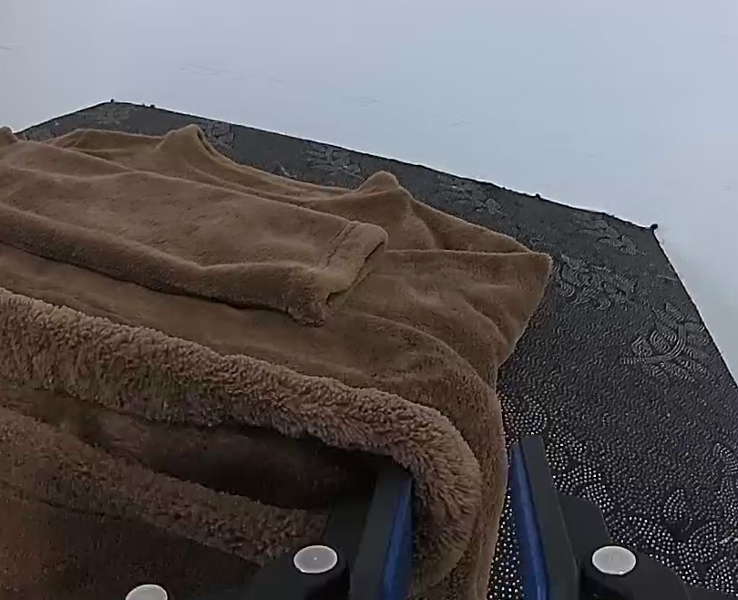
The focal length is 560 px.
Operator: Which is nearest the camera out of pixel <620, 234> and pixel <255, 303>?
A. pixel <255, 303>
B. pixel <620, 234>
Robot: A. pixel <255, 303>
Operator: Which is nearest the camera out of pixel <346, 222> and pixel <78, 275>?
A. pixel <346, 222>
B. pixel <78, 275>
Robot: B. pixel <78, 275>
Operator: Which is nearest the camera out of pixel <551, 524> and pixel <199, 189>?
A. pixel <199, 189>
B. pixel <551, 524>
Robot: B. pixel <551, 524>
